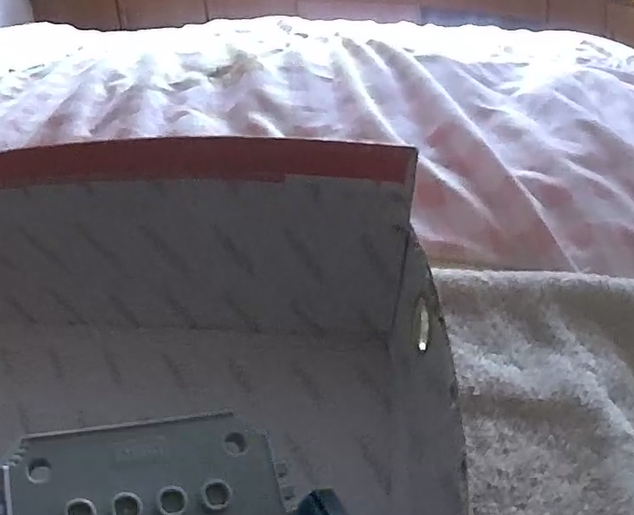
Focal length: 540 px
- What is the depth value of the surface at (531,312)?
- Roughly 23.8 centimetres.
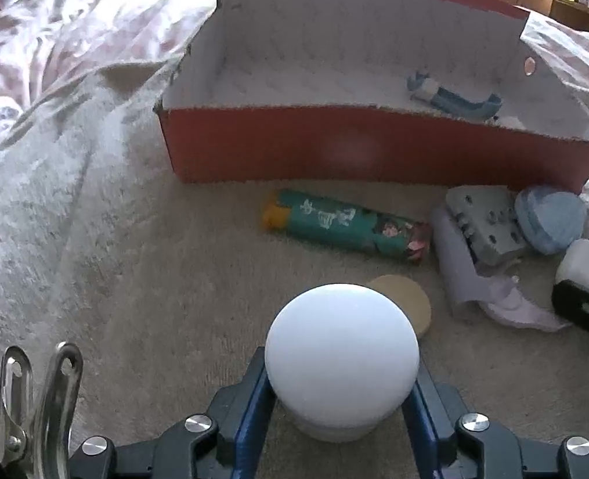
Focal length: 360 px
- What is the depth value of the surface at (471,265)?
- Roughly 14.3 centimetres.
